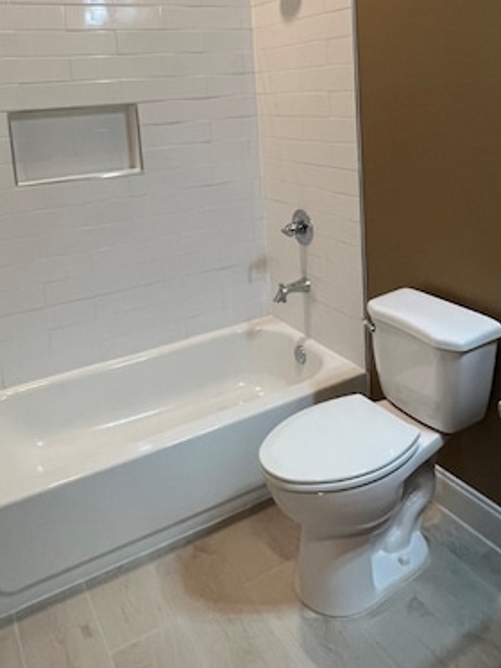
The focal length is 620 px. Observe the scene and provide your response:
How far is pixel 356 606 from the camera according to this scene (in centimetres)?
189

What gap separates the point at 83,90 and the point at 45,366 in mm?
1054

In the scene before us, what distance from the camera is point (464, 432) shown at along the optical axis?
205 cm

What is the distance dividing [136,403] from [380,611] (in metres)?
1.19

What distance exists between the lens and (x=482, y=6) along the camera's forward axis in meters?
1.48

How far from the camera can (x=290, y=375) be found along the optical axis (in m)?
2.69

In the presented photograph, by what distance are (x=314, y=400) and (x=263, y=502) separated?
0.38m

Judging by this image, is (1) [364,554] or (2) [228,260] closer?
(1) [364,554]

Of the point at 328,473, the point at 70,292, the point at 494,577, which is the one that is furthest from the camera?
the point at 70,292

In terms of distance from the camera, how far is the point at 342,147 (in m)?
2.14

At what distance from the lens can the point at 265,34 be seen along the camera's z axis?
2.32 m

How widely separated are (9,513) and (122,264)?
985 mm

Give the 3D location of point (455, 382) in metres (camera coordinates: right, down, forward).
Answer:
(0.57, 0.11, 1.78)

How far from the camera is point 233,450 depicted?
217cm

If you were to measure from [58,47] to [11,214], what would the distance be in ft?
2.07

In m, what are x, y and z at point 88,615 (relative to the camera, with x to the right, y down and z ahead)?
(-0.45, 0.73, 1.97)

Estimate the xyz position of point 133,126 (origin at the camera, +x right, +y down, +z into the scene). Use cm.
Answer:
(-47, -83, 234)

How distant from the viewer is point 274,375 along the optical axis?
278 cm

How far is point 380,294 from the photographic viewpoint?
86.4 inches

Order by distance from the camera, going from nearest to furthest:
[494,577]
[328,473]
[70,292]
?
[328,473] → [494,577] → [70,292]

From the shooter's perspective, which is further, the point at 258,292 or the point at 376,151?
the point at 258,292

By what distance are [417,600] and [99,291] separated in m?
1.48

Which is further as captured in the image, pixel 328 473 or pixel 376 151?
pixel 376 151
